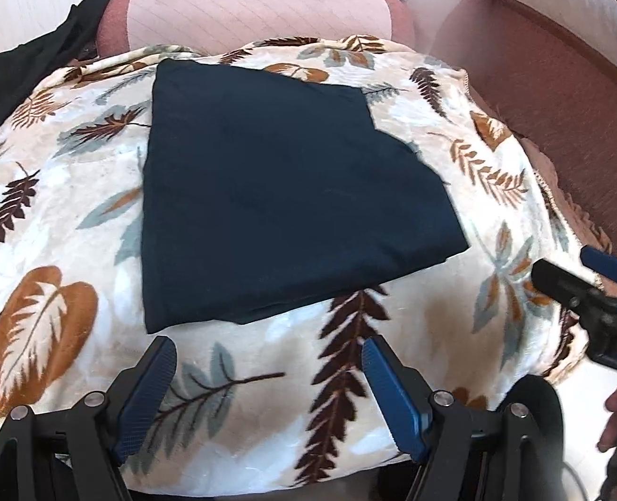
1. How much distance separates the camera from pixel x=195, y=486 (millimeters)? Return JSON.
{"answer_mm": 134}
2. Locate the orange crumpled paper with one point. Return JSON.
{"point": null}
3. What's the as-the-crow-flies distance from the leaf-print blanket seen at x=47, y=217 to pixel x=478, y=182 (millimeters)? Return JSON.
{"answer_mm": 451}
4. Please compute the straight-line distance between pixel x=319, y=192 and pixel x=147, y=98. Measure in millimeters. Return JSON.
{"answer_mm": 314}
